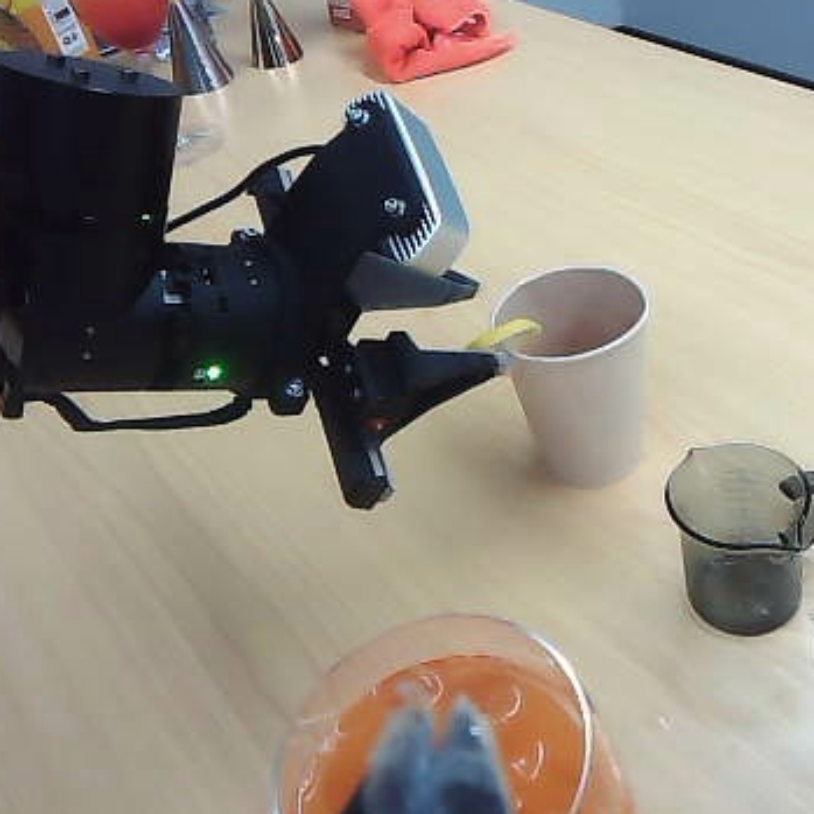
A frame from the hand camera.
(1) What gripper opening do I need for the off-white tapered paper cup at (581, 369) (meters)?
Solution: Best guess: 0.064 meters.
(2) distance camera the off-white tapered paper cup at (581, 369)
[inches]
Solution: Looks like 19.1 inches.
